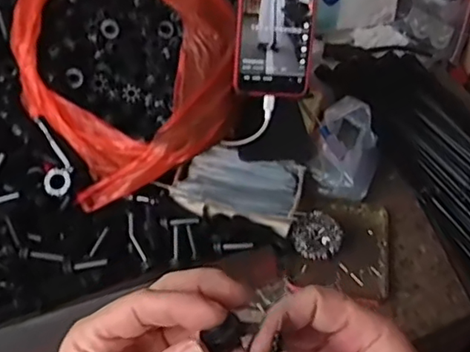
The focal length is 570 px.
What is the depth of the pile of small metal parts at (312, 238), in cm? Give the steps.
Opposite edges: (288, 234), (344, 234)
Physical span: about 5.7 cm
Span in the image = 344 - 288 = 56 px
Depth = focal length * physical span / span in the image = 570 * 5.7 / 56 = 58.0 cm
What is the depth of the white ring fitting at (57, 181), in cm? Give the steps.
Opposite edges: (57, 167), (57, 198)
Physical span: about 2.8 cm
Span in the image = 198 - 167 = 31 px
Depth = focal length * physical span / span in the image = 570 * 2.8 / 31 = 51.5 cm
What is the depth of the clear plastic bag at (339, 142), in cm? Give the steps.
Opposite edges: (357, 99), (332, 198)
Physical span: about 11.8 cm
Span in the image = sqrt((357 - 332)^2 + (198 - 99)^2) = 102 px
Depth = focal length * physical span / span in the image = 570 * 11.8 / 102 = 65.9 cm
